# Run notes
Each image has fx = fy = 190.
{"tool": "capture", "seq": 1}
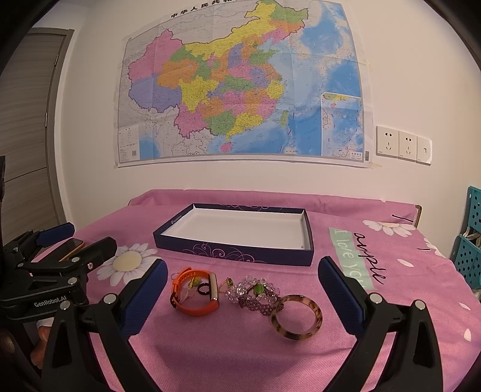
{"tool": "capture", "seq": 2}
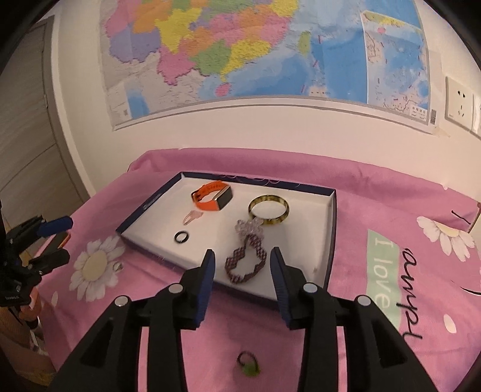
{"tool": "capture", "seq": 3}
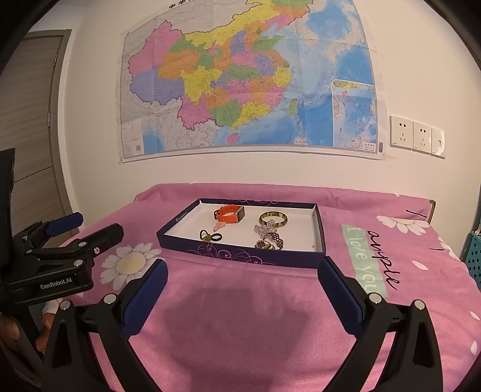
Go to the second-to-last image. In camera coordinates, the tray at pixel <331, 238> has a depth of 20 centimetres.
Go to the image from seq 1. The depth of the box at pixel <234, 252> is 30 centimetres.
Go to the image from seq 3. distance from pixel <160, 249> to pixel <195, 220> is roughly 12 centimetres
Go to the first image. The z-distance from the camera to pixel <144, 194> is 63 centimetres.
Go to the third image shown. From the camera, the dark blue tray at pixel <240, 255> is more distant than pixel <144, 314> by 21 centimetres.
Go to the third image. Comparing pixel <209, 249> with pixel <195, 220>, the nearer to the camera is pixel <209, 249>.
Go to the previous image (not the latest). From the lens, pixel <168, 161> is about 47 centimetres away.
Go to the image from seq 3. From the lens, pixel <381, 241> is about 28 centimetres away.
